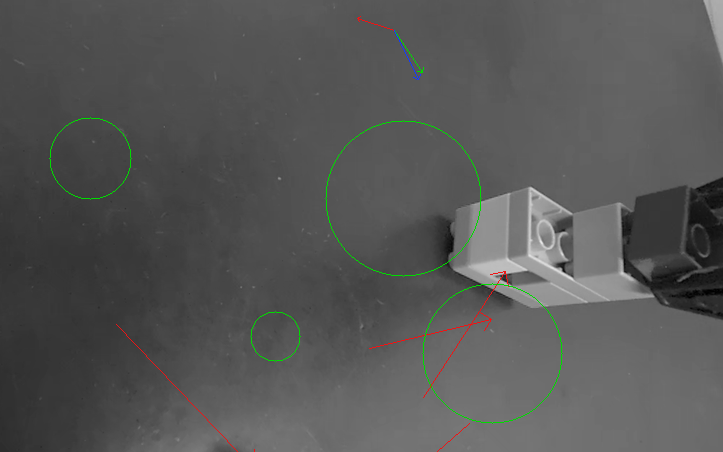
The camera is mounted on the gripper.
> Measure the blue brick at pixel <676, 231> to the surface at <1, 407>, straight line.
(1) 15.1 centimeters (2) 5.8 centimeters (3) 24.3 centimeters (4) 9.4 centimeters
(3) 24.3 centimeters
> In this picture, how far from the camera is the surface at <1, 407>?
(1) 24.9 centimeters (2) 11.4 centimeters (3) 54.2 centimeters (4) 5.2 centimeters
(2) 11.4 centimeters
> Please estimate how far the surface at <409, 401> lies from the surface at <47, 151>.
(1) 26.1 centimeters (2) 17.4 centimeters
(2) 17.4 centimeters
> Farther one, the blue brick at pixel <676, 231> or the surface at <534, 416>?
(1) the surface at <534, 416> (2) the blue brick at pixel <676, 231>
(1) the surface at <534, 416>
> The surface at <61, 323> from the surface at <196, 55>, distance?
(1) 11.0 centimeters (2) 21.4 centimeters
(1) 11.0 centimeters
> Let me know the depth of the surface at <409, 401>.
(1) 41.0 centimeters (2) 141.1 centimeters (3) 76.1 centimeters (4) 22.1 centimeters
(4) 22.1 centimeters
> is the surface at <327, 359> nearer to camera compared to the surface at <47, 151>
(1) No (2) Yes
(1) No
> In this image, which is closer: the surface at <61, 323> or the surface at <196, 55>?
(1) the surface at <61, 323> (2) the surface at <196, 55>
(1) the surface at <61, 323>
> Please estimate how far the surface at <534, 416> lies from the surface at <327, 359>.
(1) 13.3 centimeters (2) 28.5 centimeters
(1) 13.3 centimeters
